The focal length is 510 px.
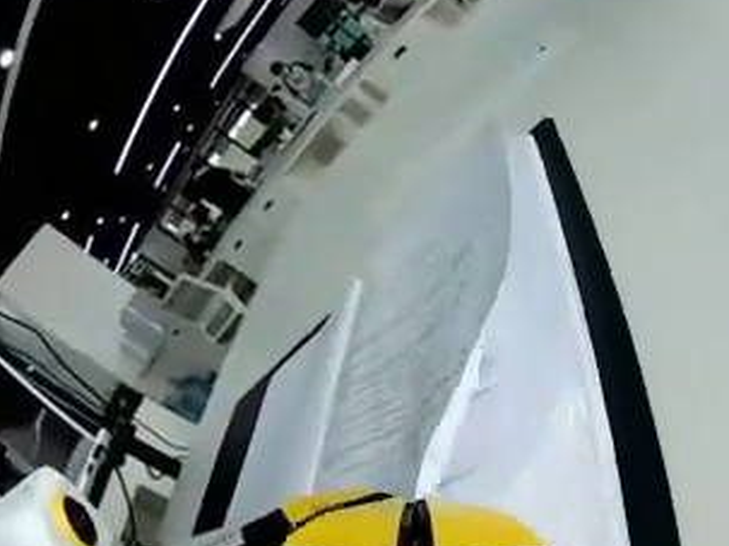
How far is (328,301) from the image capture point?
525 mm

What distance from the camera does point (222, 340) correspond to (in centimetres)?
345.2

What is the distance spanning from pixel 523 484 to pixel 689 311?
83mm

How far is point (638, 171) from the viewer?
215 millimetres

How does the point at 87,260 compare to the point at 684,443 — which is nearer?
the point at 684,443

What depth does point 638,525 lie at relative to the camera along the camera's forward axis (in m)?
0.118

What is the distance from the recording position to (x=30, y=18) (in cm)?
229.3

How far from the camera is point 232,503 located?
16.40 inches

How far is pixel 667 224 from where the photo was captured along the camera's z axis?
0.591 feet

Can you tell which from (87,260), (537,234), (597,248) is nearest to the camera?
(597,248)

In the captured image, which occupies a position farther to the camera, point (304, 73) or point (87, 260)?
point (304, 73)

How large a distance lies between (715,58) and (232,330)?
3405 mm

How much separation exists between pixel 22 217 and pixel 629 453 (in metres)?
5.077

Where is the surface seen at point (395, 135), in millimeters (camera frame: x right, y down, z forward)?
(45, -207, 745)

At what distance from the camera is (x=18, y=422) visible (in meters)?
0.660

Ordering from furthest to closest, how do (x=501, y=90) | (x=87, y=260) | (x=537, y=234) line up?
(x=87, y=260) → (x=501, y=90) → (x=537, y=234)

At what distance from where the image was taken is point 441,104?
2.075 feet

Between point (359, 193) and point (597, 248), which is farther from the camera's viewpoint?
point (359, 193)

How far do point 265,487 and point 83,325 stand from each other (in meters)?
4.428

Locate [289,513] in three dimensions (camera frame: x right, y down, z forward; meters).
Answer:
(-0.036, 0.110, 0.213)

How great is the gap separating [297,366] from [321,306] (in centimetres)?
8.1

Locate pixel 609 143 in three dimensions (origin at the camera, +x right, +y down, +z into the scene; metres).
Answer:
(0.133, -0.072, 0.249)

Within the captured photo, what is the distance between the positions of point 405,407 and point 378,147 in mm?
607
